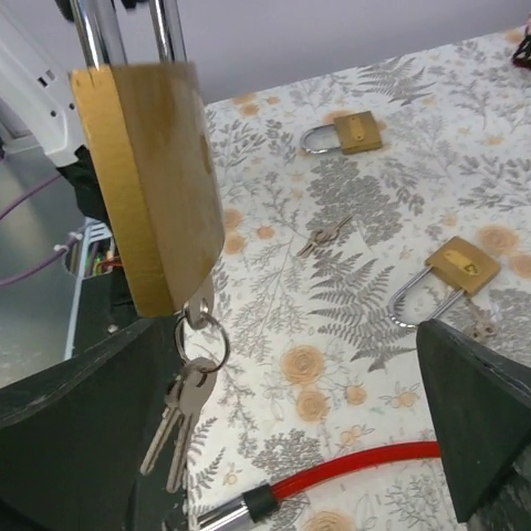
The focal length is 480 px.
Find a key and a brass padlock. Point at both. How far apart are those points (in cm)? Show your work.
Key: pixel (324, 235), depth: about 53.4 cm
Brass padlock: pixel (357, 126), depth: about 61.5 cm
Gap across the image: about 15.4 cm
Depth gap = 61.5 - 53.4 = 8.1 cm
Straight-line distance = sqrt(gap across the image^2 + depth gap^2) = sqrt(15.4^2 + 8.1^2) = 17.4 cm
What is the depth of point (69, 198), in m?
0.655
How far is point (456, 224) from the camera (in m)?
0.514
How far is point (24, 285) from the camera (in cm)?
57.0
